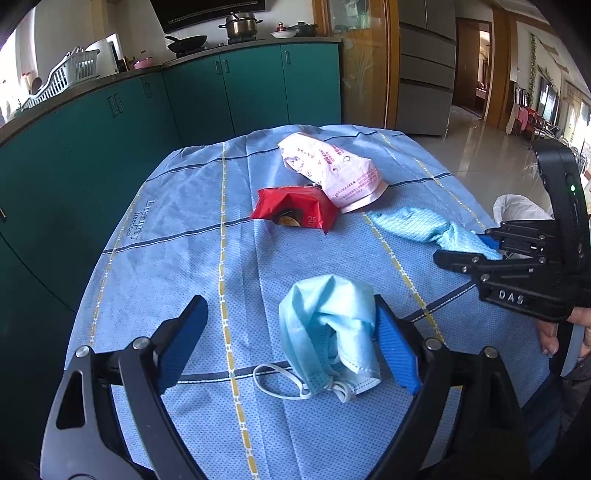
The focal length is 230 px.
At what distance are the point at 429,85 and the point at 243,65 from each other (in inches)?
57.05

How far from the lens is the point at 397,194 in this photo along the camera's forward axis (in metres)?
0.260

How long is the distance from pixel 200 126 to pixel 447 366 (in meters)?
1.794

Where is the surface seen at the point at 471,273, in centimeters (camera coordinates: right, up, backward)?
(14.5, -2.8, -13.3)

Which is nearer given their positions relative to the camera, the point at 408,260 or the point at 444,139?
the point at 408,260

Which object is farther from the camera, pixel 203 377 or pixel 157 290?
pixel 157 290

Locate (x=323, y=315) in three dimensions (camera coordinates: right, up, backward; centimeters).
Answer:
(1.9, -4.0, -11.1)

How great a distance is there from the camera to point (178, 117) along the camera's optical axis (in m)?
1.361

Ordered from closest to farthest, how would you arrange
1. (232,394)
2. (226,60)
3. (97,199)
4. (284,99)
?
(232,394), (97,199), (226,60), (284,99)

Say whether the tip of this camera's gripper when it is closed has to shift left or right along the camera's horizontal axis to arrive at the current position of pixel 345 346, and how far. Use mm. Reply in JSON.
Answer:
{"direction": "right", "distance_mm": 30}

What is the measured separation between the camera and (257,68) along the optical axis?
1.233m

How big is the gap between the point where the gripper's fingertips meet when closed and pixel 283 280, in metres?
0.061

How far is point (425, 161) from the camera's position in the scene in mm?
318

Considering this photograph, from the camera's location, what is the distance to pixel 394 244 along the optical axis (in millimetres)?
205

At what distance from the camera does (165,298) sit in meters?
0.185

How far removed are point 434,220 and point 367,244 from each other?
0.236ft

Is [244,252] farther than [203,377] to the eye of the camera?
Yes

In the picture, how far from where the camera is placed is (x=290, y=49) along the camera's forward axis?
1161 millimetres

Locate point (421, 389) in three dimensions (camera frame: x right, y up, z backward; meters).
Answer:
(0.041, -0.046, -0.049)

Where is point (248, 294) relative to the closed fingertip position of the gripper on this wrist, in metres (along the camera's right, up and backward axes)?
(-0.031, -0.012, -0.052)

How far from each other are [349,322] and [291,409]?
0.078 meters

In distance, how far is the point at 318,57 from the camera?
1.219 metres

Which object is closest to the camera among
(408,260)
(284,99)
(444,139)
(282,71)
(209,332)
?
(209,332)

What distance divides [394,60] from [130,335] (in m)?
1.450

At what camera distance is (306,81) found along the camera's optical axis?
134.8 centimetres

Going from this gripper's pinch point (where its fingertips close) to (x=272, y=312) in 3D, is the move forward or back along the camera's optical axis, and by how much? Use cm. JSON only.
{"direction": "forward", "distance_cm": 4.1}

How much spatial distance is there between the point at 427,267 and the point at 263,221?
17.2 cm
